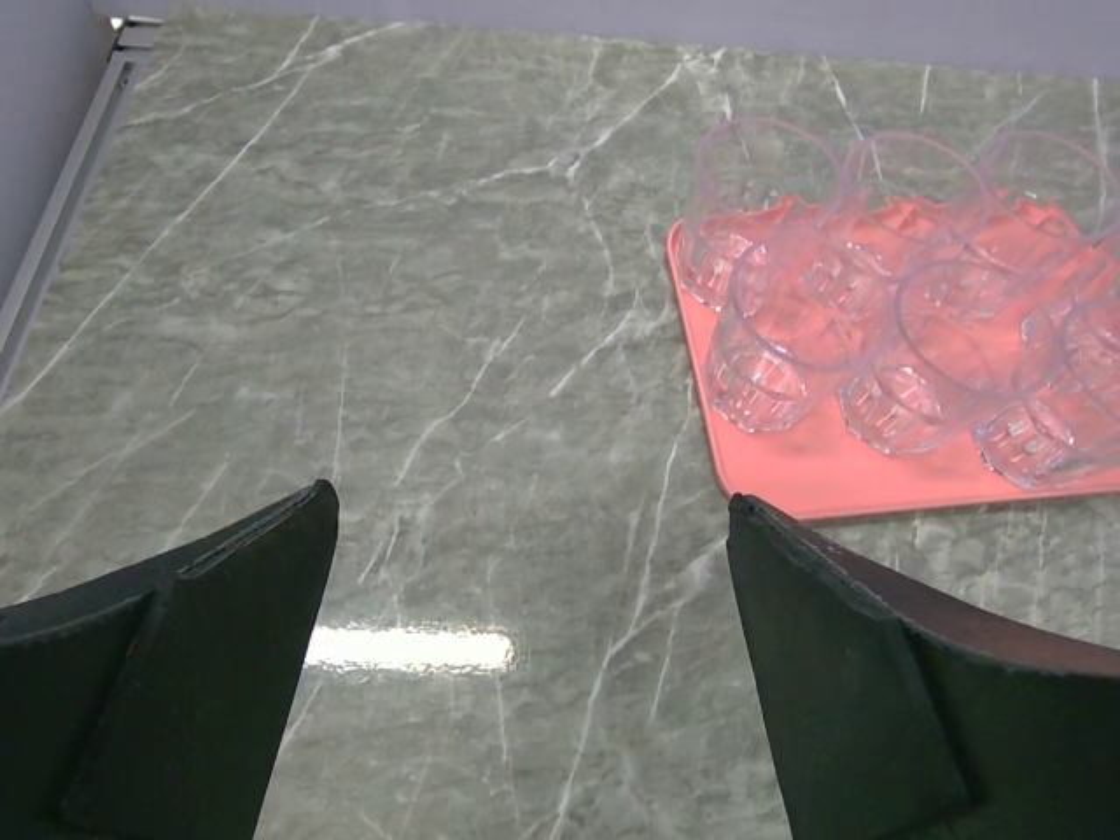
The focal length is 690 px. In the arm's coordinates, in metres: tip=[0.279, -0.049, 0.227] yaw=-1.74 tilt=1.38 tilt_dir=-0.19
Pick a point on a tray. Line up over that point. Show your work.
Tray: pixel (823, 476)
Spot straight below the gripper: (504, 666)
Error right in the image ≈ 0.178 m
Error up in the image ≈ 0.109 m
Image right, in the arm's axes = (cos(yaw), sin(yaw)) = (cos(-1.74), sin(-1.74)) = (-0.168, -0.986)
Image up, in the arm's axes = (-sin(yaw), cos(yaw)) = (0.986, -0.168)
Move = error right × image right + error up × image up = 0.178 × (-0.168, -0.986) + 0.109 × (0.986, -0.168) = (0.078, -0.194) m
Goal = tip + move = (0.279, -0.049) + (0.078, -0.194) = (0.357, -0.243) m
Length of the move = √(0.078² + (-0.194)²) = 0.209 m
Lined up to begin with (within 0.02 m)? 0.209 ≥ 0.02, so no
